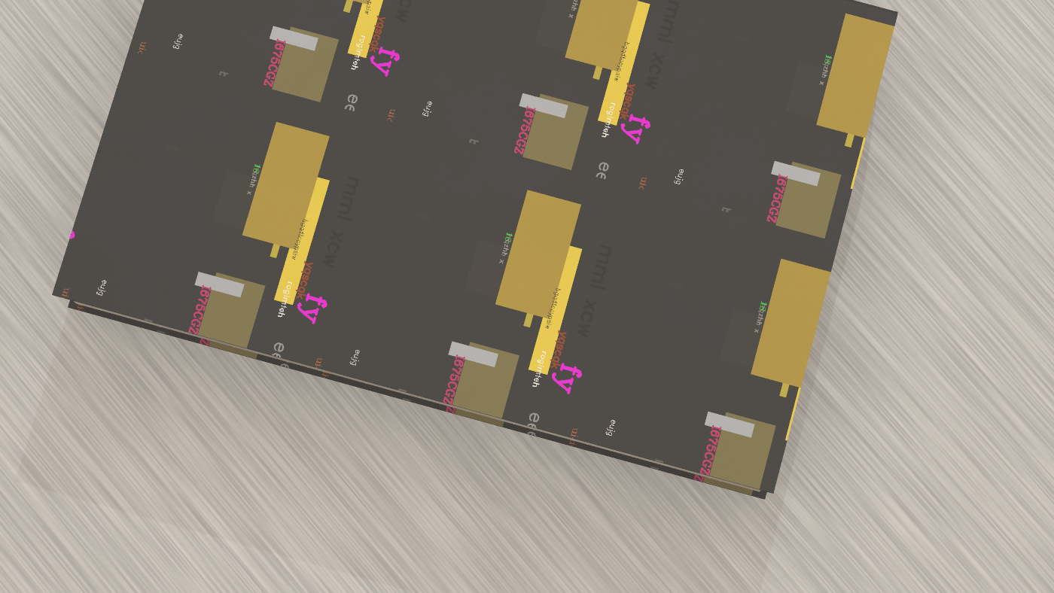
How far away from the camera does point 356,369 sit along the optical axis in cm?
59.4

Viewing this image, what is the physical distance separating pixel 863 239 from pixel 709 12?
0.075 m

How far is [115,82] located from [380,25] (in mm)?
78

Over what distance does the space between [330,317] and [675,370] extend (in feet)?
0.296

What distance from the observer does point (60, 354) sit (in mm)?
617

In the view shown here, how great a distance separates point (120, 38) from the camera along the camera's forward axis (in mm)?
631

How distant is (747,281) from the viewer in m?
0.598

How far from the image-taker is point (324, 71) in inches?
23.89

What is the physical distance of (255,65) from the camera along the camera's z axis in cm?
60.7

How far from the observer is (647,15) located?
23.99 inches

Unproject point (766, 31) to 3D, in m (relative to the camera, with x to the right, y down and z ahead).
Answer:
(0.063, -0.070, 0.609)

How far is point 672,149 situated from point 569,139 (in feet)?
0.089

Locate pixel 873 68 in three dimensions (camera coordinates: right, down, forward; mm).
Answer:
(91, -60, 607)

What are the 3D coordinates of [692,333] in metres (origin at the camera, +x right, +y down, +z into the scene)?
(0.043, 0.010, 0.596)

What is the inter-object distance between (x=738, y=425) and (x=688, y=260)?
1.76 inches

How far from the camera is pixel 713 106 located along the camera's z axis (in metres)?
0.605

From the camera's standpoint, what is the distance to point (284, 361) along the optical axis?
2.020ft

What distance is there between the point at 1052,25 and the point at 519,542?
8.01 inches
